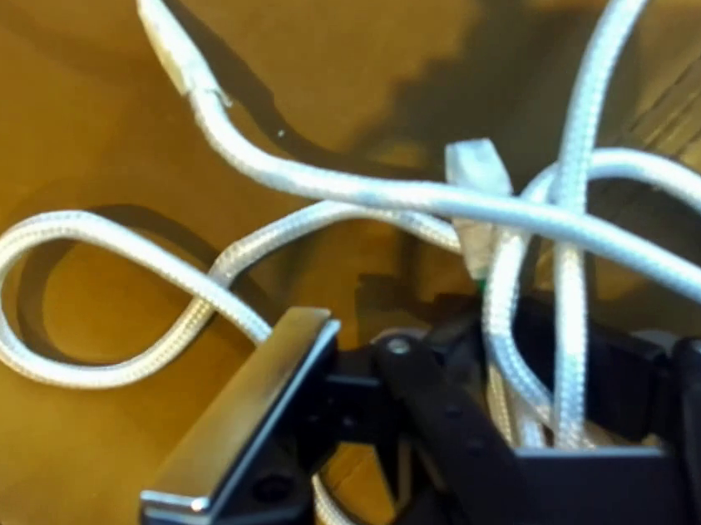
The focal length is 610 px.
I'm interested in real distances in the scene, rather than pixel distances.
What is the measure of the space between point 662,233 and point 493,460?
3.98 inches

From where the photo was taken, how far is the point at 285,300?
16.8 cm

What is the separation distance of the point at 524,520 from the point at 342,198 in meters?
0.078

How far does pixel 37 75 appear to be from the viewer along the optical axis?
0.154m

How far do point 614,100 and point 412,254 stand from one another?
0.063 m

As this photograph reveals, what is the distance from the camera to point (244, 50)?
5.94 inches

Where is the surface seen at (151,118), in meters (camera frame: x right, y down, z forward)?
(-0.049, -0.036, 0.155)

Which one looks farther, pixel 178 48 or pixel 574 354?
pixel 178 48

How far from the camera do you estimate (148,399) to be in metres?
0.181

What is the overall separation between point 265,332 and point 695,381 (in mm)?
101

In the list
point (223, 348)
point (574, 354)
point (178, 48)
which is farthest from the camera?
point (223, 348)

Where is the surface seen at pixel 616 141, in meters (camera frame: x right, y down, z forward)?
(0.067, -0.030, 0.148)

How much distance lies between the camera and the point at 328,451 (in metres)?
0.097

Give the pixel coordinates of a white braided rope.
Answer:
(394,194)

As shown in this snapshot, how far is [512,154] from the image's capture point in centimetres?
15.0

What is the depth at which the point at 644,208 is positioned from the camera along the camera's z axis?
0.507 ft

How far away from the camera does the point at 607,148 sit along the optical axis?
149mm

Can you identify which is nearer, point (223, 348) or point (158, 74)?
point (158, 74)
